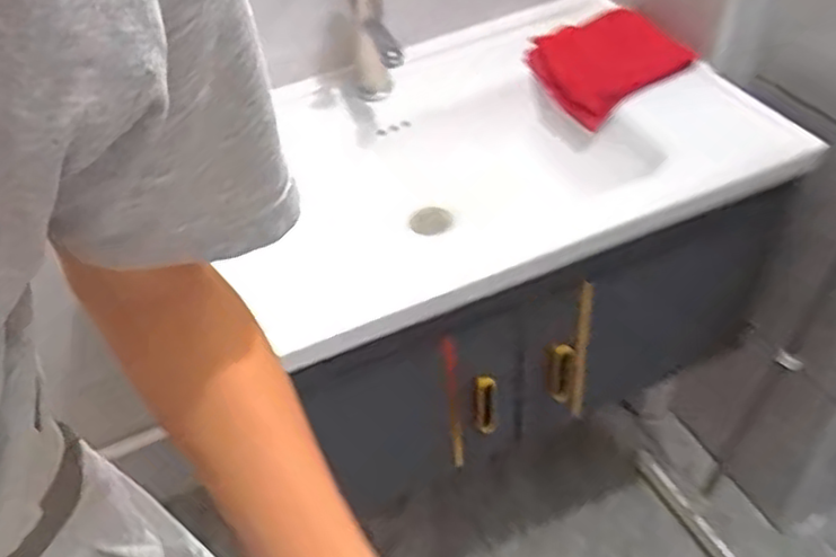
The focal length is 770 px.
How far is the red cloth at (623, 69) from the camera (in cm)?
109.0
